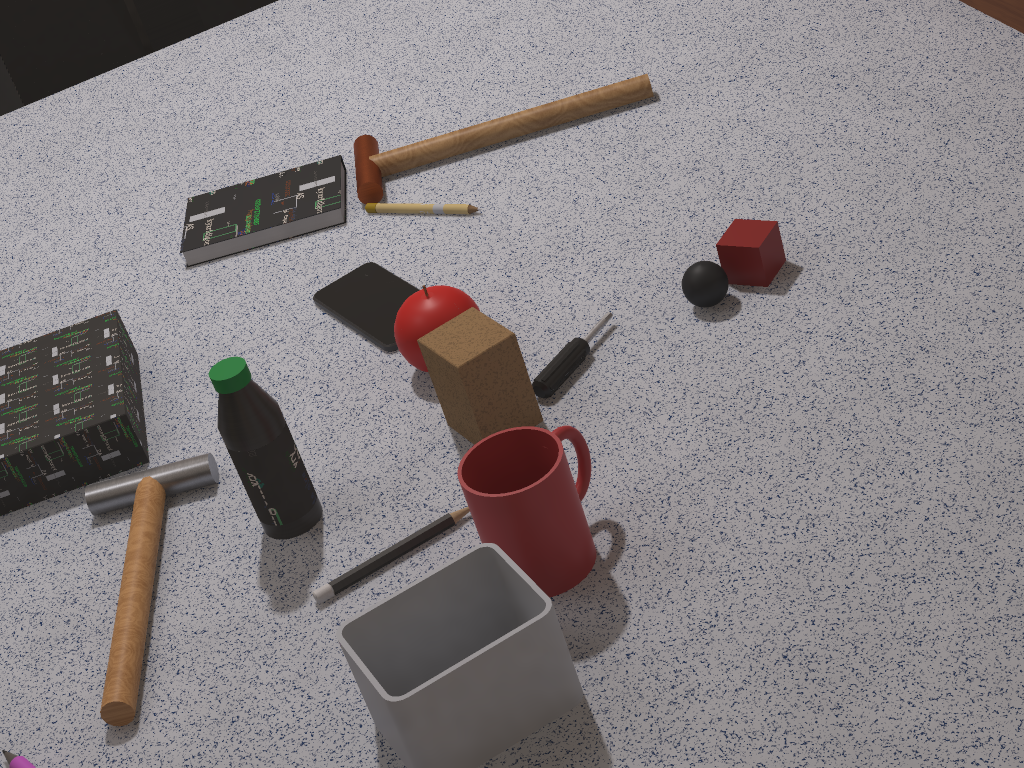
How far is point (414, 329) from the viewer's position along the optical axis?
62.36 inches

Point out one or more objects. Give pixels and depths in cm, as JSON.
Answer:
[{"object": "book", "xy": [264, 211], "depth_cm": 192.5}, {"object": "bottle", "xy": [264, 452], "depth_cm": 144.6}]

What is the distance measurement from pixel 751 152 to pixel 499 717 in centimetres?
75.5

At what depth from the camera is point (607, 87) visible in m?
1.927

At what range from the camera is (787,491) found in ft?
4.514

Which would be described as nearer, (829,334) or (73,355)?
(829,334)

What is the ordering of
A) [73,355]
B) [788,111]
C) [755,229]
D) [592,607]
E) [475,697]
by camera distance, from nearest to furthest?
[475,697] < [592,607] < [755,229] < [73,355] < [788,111]

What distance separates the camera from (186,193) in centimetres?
205.3

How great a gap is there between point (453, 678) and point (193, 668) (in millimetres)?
286

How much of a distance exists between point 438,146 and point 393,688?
78.4 cm

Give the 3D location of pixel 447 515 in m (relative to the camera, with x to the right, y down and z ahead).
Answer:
(-0.050, 0.102, 1.446)

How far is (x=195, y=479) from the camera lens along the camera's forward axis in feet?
5.151

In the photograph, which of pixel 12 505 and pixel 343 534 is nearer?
pixel 343 534

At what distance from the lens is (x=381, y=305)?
173.1cm

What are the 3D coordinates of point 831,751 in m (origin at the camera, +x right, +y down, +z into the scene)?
(0.199, 0.229, 1.165)

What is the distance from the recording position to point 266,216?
6.283 feet

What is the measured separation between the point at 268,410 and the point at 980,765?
0.603 meters

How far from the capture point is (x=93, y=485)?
5.197 ft
